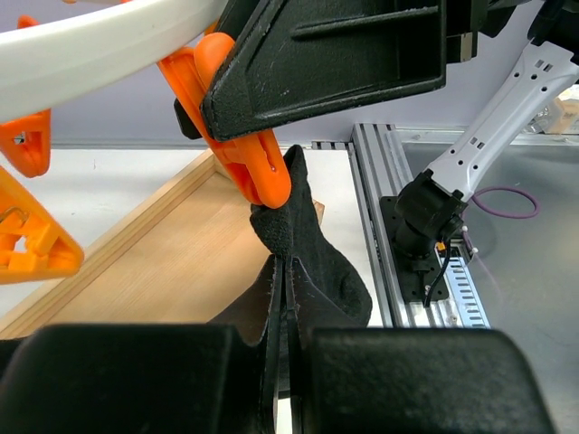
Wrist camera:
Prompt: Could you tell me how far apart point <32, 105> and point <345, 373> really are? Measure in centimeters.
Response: 8.8 cm

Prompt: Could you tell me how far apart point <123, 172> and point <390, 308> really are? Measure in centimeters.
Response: 52.5 cm

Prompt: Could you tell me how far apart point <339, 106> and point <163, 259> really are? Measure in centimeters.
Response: 48.5 cm

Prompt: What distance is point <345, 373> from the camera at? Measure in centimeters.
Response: 3.1 cm

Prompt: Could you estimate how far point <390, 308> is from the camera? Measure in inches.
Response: 20.4 in

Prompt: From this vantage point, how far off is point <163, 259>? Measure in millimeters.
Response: 538 mm

